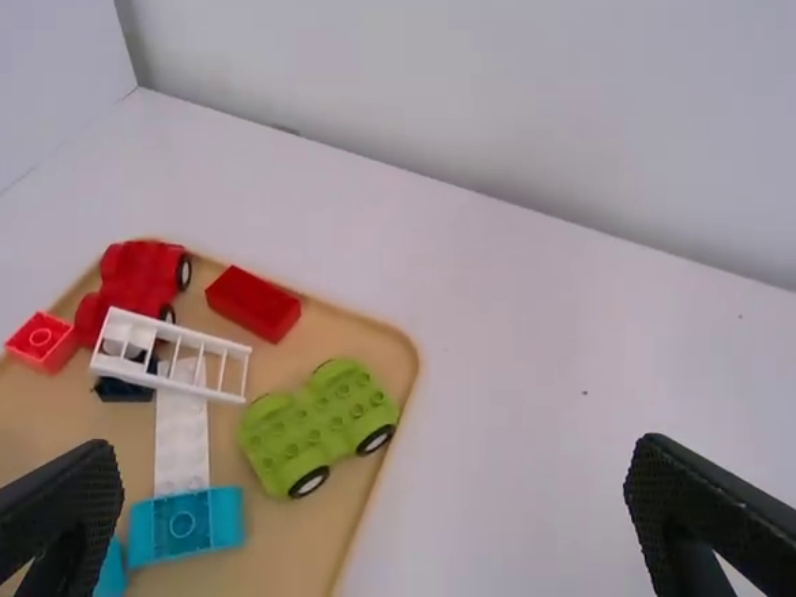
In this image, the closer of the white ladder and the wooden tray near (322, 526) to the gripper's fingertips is the wooden tray.
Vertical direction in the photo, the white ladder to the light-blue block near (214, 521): down.
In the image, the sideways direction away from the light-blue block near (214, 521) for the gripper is right.
